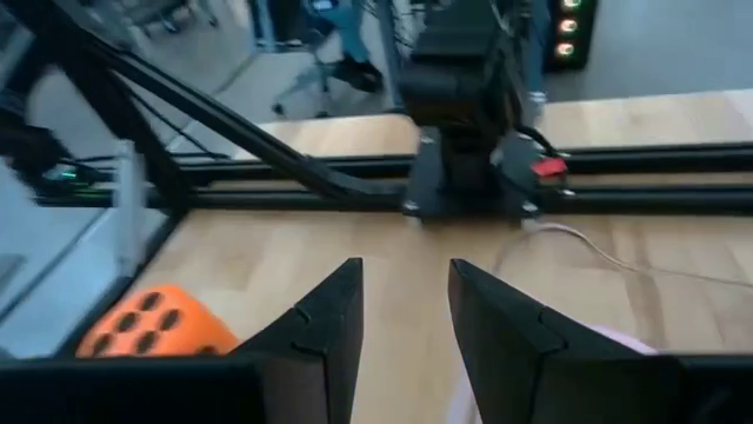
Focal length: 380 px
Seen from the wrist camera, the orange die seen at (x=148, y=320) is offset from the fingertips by 6.6 inches left.
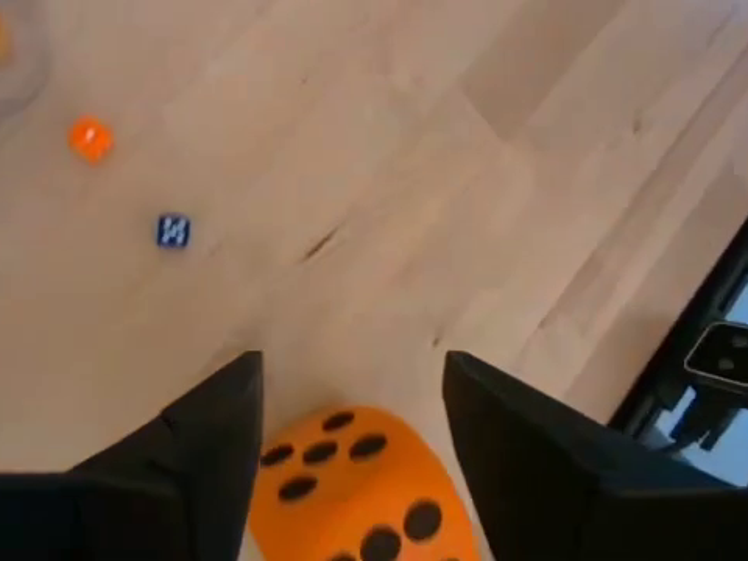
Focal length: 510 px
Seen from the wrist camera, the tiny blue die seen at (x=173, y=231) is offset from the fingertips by 2.8 inches left.
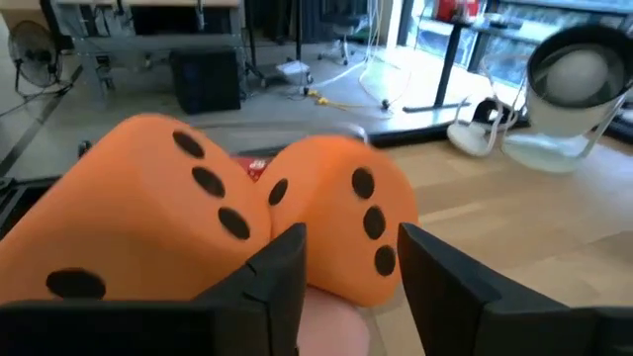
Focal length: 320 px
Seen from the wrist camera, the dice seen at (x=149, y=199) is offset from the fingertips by 2.8 inches left.
